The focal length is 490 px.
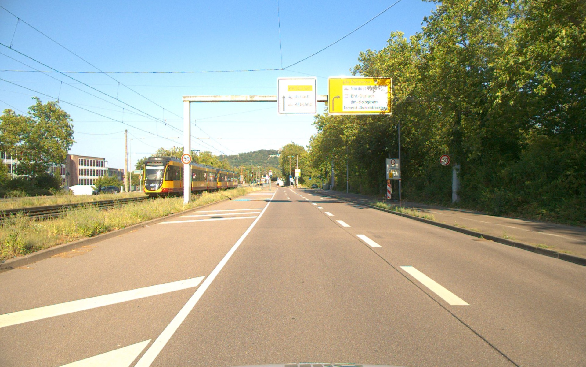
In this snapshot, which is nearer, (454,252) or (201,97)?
(454,252)

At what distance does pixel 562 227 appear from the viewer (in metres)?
15.3

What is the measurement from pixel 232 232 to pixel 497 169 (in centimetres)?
1600

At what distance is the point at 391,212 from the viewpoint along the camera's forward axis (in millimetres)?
26426

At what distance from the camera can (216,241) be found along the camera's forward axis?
12710 mm

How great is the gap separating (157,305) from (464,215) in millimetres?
17931

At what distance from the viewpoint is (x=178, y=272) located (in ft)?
27.5

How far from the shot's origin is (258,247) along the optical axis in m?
11.6

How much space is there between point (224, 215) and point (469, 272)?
15255 millimetres

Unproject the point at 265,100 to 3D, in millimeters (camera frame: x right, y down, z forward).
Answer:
(-1876, -4433, 28714)

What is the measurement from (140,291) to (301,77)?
74.7ft

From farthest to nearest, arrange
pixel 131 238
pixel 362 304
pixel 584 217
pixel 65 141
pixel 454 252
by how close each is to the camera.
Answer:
pixel 65 141 → pixel 584 217 → pixel 131 238 → pixel 454 252 → pixel 362 304

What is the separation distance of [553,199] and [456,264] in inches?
473

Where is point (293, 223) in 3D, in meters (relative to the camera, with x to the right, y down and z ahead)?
(-0.16, 1.55, 18.81)

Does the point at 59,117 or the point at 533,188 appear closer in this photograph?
the point at 533,188

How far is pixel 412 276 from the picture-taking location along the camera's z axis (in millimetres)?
8193

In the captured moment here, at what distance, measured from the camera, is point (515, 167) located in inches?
867

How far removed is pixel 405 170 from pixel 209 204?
19.9m

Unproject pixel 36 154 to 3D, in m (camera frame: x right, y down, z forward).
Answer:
(-32.23, -3.03, 60.71)

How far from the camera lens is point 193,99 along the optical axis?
28675 mm

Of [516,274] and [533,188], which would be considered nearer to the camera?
[516,274]

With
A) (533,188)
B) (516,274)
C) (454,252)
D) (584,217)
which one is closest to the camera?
(516,274)

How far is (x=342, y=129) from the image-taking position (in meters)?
54.5
